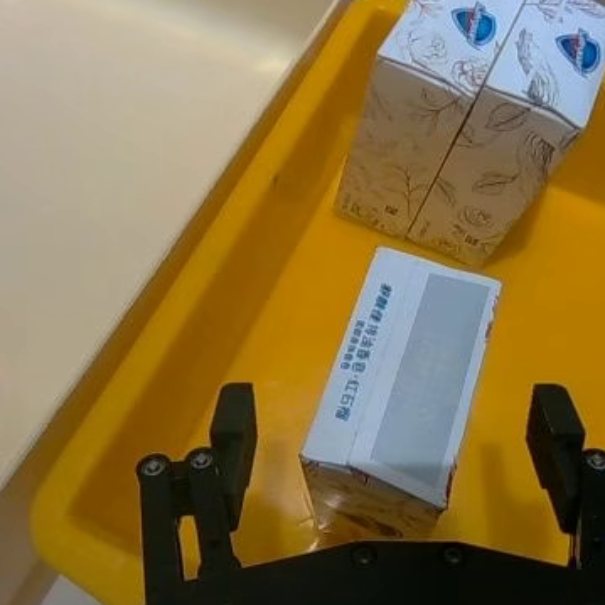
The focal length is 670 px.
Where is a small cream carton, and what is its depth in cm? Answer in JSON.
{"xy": [528, 117], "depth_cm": 21.0}
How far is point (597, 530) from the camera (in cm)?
13.3
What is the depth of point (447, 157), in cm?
23.9
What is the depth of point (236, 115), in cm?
33.1
